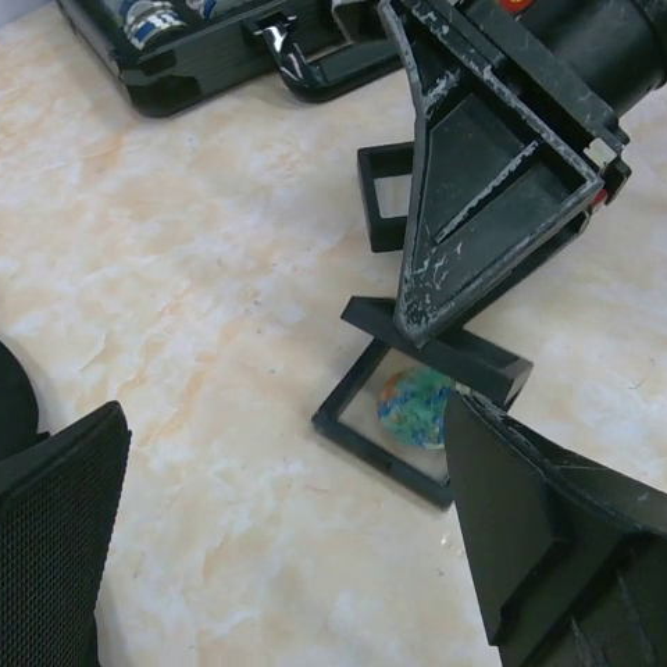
<question>How much more must the gripper move forward for its fingers to be level with the brooch at (410, 403)? Report lengths in cm. Use a full sentence.</question>
<answer>Projected onto the approach axis, the distance from the fingertips to the brooch at (410, 403) comes to 6.4 cm.</answer>
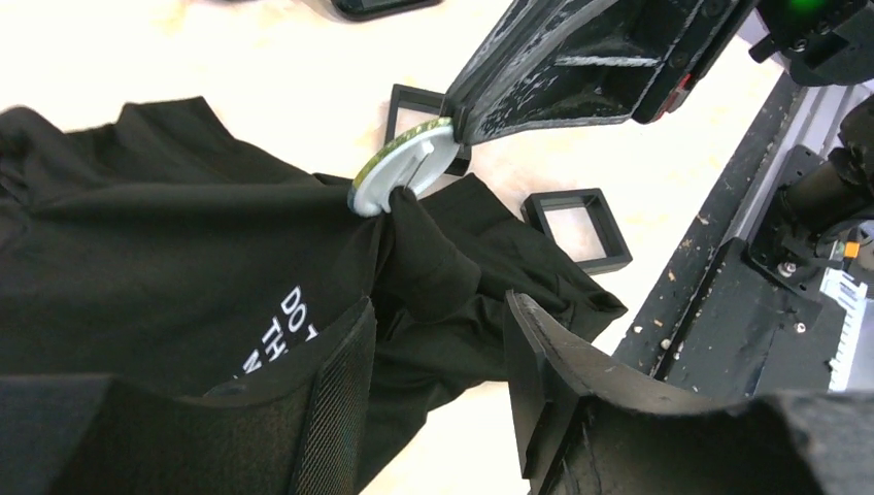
<question>How much more must the gripper move forward for its fingers to be level with the garment at (186, 258)? Report lengths in cm. Use a full sentence.</question>
<answer>Projected onto the approach axis, the distance from the fingertips to the garment at (186, 258) comes to 7.4 cm.</answer>
